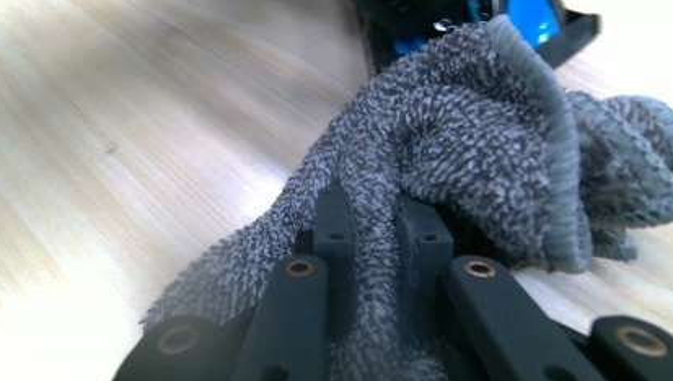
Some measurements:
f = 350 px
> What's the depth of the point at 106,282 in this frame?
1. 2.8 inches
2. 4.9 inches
2
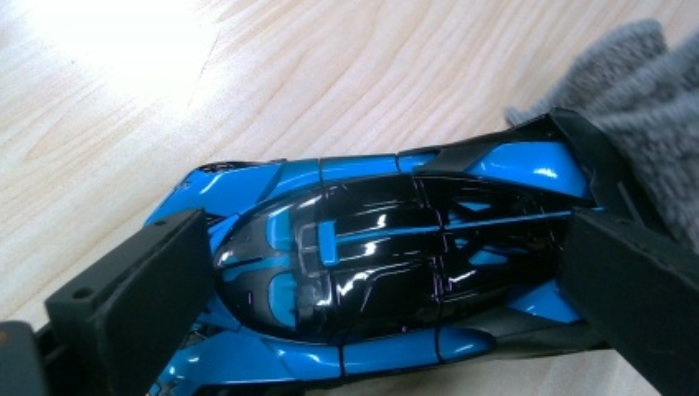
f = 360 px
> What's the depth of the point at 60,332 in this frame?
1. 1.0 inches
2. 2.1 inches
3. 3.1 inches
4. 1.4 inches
2
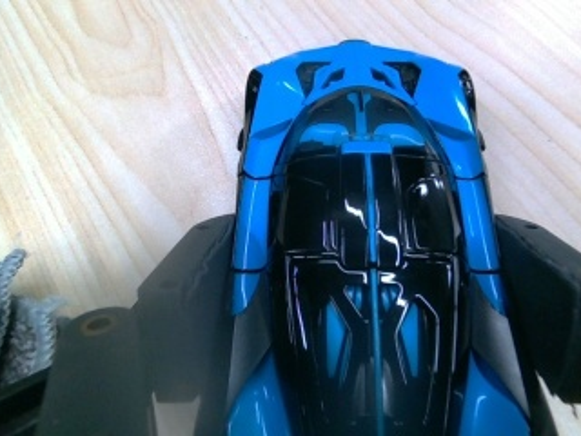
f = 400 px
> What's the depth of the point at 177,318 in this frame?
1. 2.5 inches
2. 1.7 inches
1
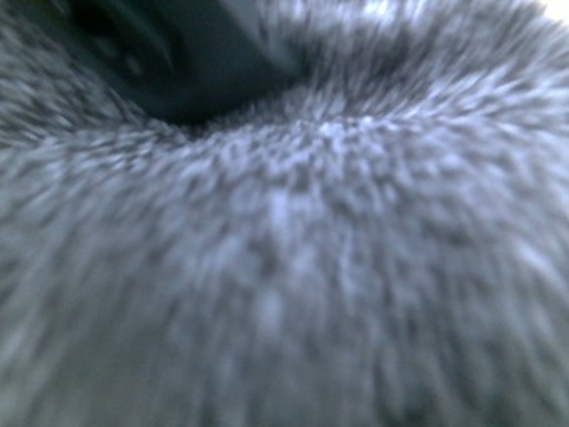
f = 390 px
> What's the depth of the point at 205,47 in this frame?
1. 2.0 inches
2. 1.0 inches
1
